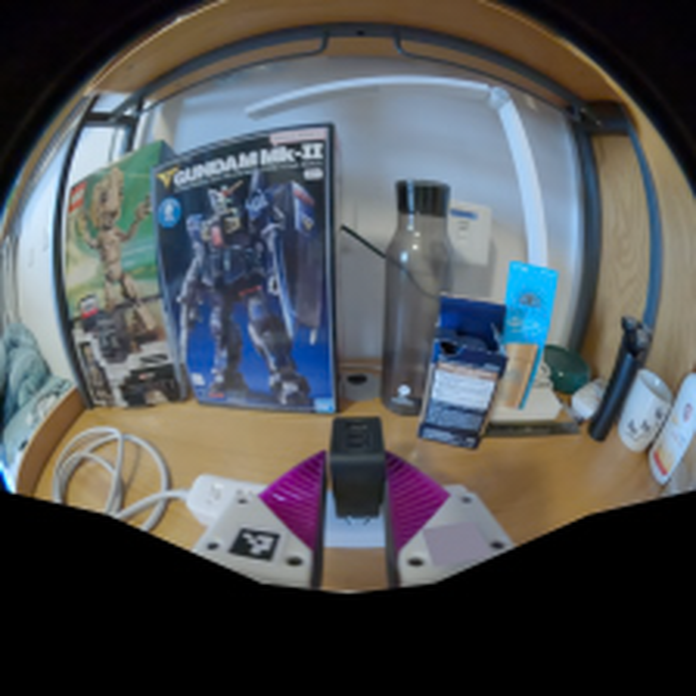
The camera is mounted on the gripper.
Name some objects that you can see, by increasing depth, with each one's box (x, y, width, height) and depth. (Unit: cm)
white power strip: [186, 475, 78, 53]; 17.1 cm
Gundam model kit box: [152, 124, 184, 289]; 20.9 cm
dark blue box: [419, 295, 87, 152]; 21.6 cm
gray water bottle: [382, 180, 69, 236]; 23.7 cm

